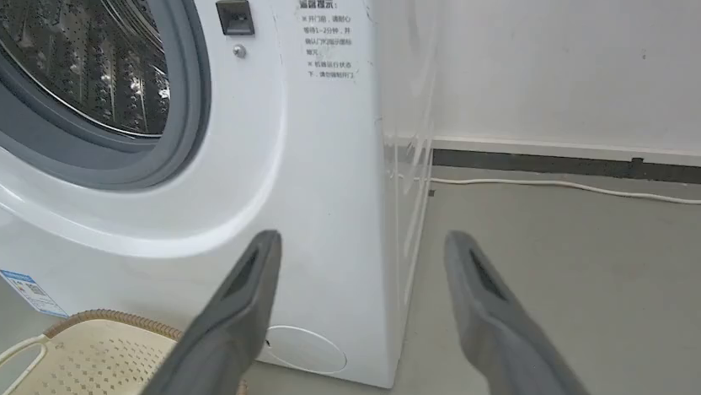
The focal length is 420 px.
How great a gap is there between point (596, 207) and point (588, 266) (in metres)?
0.153

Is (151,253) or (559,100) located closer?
(151,253)

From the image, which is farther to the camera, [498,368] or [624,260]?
[624,260]

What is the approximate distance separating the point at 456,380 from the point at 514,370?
545mm

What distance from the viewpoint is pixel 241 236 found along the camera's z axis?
0.386m

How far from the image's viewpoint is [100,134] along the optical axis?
487mm

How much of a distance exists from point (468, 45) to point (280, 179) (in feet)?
1.826

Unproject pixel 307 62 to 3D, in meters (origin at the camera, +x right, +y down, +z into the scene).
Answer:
(-0.027, -0.083, 0.261)

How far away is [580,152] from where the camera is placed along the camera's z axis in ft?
2.627

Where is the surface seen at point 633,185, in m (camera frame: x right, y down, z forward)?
(0.549, -0.024, 0.796)

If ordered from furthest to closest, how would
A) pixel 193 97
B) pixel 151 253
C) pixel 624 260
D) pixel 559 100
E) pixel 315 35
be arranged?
pixel 559 100 → pixel 624 260 → pixel 151 253 → pixel 193 97 → pixel 315 35

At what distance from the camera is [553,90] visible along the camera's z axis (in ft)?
2.469

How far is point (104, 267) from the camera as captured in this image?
0.504 meters

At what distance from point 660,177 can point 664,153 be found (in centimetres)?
5.3

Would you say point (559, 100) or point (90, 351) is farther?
point (559, 100)

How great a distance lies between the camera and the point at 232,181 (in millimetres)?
372

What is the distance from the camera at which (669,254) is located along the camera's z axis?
674 millimetres

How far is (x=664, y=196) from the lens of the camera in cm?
76.4

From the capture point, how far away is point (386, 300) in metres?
0.400

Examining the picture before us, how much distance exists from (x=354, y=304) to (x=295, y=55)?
0.825 ft

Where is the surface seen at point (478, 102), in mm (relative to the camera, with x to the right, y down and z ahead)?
(246, -182, 805)

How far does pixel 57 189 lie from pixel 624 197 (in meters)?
0.915

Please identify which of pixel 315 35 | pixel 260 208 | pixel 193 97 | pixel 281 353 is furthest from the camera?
pixel 281 353
